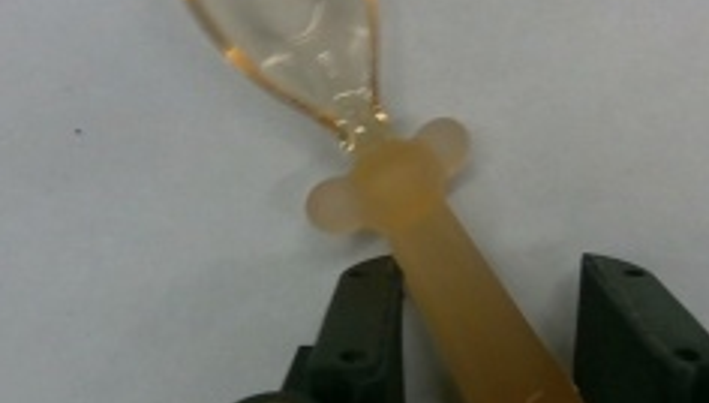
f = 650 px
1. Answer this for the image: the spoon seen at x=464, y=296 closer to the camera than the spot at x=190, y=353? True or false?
true
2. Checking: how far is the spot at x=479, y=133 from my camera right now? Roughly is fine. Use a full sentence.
Looking through the camera, the spot at x=479, y=133 is about 109 millimeters away.
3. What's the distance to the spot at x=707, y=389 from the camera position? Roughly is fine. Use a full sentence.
The estimated depth of the spot at x=707, y=389 from the camera is 61 millimeters.
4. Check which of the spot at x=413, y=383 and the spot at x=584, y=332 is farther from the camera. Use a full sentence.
Checking the spot at x=413, y=383 against the spot at x=584, y=332, the farther from the camera turns out to be the spot at x=413, y=383.
